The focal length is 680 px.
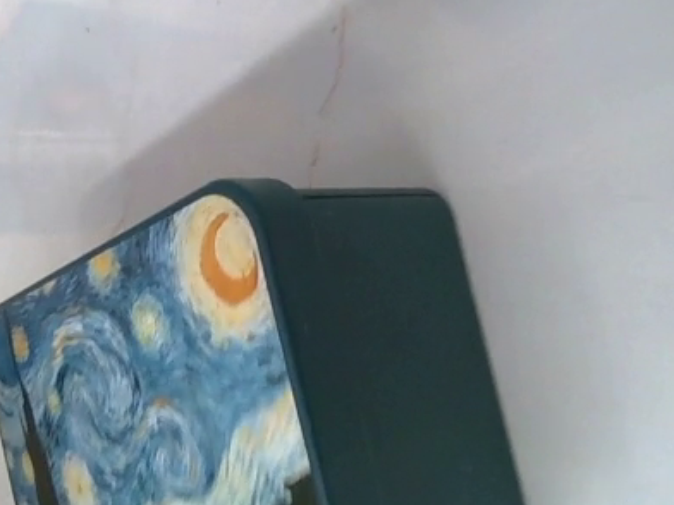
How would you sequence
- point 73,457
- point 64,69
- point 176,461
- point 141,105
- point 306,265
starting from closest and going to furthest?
point 306,265, point 176,461, point 73,457, point 141,105, point 64,69

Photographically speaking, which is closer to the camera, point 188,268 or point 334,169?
point 188,268

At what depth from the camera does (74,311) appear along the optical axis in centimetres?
19.6

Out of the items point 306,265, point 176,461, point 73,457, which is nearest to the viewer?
point 306,265

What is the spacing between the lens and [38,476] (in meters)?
0.23

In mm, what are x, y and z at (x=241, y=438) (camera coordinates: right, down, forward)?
(-21, 42, 148)

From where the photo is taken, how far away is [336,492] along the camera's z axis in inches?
5.23

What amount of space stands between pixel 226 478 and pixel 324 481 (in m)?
0.03

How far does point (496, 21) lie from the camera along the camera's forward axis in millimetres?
183

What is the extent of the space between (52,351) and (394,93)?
13.3 centimetres

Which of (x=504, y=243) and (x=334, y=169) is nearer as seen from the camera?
(x=504, y=243)

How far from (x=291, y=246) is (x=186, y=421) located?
0.180 feet

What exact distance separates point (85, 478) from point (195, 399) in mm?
72

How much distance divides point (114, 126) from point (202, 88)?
0.07 m

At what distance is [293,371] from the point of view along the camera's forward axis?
135 mm

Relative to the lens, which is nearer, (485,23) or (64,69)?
(485,23)

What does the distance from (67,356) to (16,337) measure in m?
0.04

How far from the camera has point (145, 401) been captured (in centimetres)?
17.3

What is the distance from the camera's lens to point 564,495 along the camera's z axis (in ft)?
0.58

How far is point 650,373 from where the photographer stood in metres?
0.16

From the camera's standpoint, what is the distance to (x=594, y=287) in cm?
17.0

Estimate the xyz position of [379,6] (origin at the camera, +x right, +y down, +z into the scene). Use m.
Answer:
(0.012, -0.073, 0.207)

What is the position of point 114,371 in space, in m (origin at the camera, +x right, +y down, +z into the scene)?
(-0.062, 0.033, 0.183)
